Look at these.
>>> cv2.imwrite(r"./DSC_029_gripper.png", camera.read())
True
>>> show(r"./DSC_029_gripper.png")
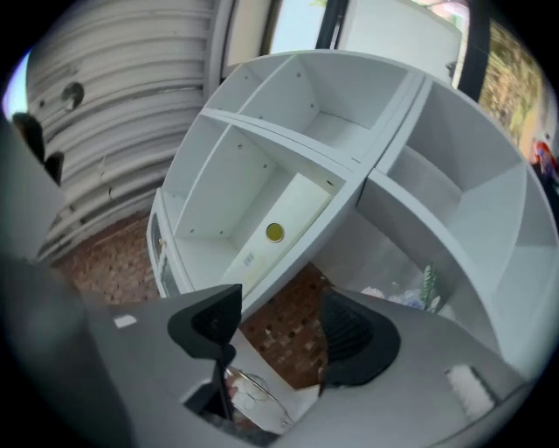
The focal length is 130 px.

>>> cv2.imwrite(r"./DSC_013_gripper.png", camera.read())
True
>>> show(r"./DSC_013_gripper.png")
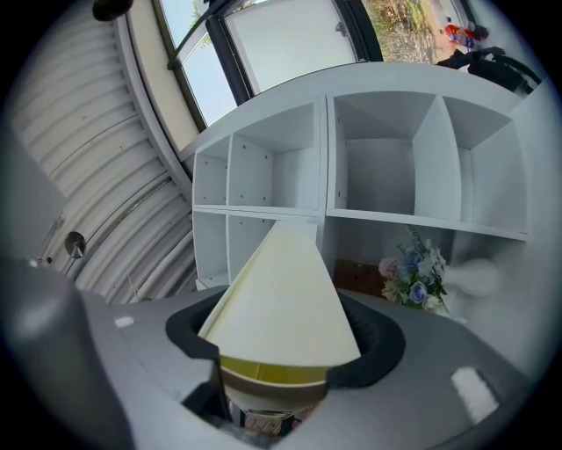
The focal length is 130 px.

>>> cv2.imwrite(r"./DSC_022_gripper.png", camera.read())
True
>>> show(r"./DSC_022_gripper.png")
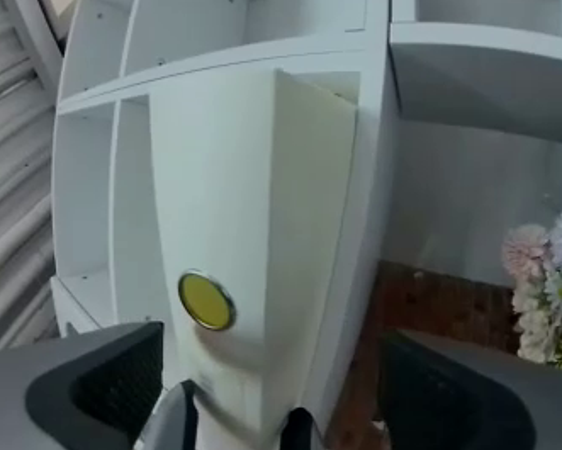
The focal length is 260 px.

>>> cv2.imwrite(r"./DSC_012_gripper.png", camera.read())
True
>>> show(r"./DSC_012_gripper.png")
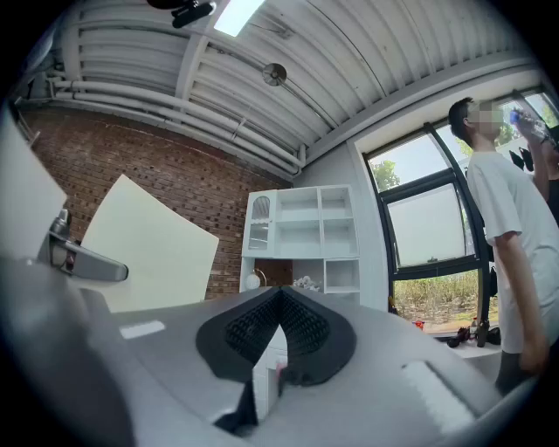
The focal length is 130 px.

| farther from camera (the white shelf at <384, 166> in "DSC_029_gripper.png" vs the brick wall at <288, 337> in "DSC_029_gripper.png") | brick wall |
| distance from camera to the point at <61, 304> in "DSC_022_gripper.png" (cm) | 46 |
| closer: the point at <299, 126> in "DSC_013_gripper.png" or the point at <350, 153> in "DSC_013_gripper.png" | point at <299, 126> in "DSC_013_gripper.png" |
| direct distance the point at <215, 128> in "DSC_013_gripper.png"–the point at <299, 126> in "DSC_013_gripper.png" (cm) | 61 |
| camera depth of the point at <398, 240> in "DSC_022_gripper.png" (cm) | 81 |
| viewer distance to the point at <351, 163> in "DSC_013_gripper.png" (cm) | 47 |
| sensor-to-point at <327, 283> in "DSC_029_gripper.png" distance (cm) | 81 |
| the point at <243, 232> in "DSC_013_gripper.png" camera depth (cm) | 49 |
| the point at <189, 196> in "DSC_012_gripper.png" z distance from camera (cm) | 112 |
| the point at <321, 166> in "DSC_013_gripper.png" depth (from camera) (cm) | 25 |
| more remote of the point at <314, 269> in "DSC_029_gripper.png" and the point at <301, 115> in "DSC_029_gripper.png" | point at <314, 269> in "DSC_029_gripper.png" |
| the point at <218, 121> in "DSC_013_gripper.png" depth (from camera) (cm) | 60 |
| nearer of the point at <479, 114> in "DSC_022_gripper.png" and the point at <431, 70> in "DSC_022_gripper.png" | point at <431, 70> in "DSC_022_gripper.png" |
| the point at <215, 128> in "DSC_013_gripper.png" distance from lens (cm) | 64 |
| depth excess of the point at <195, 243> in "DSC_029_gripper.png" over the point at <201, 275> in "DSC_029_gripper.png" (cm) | 8 |
